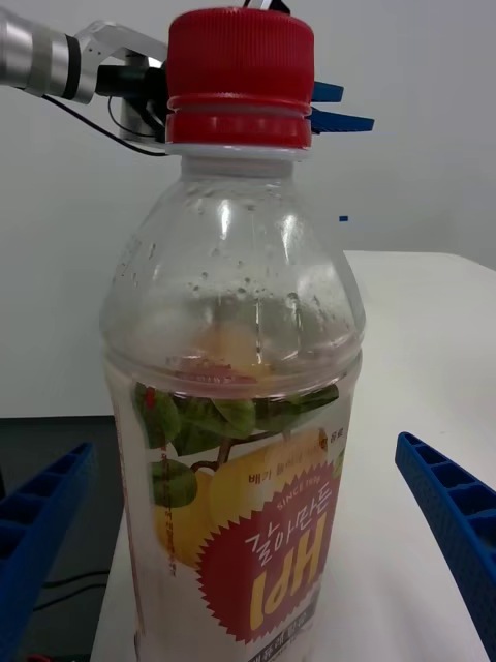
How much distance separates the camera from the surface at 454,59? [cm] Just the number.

117.7

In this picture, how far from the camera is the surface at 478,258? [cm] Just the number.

146.5

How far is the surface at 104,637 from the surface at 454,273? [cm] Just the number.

75.4

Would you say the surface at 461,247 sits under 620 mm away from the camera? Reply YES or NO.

NO.

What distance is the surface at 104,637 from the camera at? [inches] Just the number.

6.4

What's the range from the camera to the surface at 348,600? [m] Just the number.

0.182

